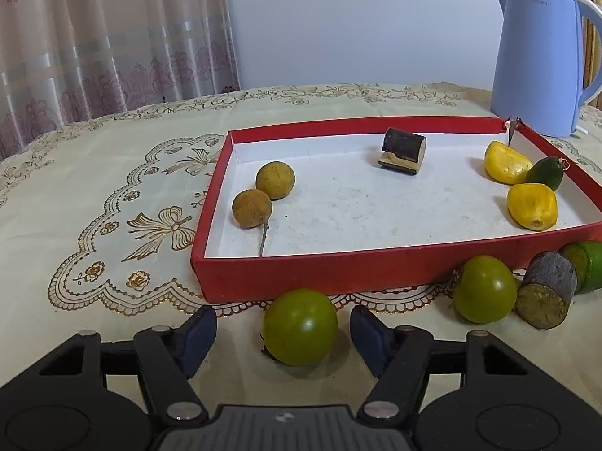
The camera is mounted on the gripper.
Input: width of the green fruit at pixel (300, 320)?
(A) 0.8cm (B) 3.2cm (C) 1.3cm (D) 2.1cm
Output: (B) 3.2cm
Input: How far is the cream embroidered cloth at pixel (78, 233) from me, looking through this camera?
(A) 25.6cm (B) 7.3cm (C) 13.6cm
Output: (A) 25.6cm
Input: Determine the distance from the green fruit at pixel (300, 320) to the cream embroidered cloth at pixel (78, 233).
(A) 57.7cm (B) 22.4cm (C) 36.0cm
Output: (B) 22.4cm
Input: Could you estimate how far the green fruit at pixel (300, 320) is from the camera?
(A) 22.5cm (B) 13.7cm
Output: (B) 13.7cm
